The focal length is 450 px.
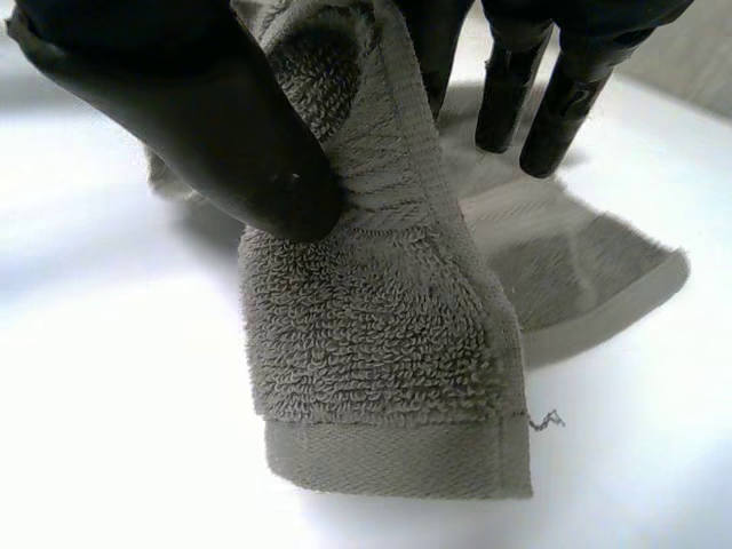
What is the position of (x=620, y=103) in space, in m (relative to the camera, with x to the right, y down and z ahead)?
(0.320, -0.207, 0.553)

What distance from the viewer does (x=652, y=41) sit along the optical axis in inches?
23.35

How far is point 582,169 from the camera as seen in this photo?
429 mm

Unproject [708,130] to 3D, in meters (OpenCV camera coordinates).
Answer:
(0.407, -0.164, 0.524)

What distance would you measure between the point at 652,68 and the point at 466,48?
250 millimetres

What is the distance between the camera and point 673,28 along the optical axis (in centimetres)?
57.0

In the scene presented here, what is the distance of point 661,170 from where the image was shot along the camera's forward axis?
1.450 feet

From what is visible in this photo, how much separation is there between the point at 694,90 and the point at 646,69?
0.228 feet

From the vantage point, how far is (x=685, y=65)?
571 mm

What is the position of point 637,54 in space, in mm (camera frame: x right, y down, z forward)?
(378, -297, 613)

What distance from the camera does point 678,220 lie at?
39.0cm

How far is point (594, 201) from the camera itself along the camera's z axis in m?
0.398

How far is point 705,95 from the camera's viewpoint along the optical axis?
0.565 meters

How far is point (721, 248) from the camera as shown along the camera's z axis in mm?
364
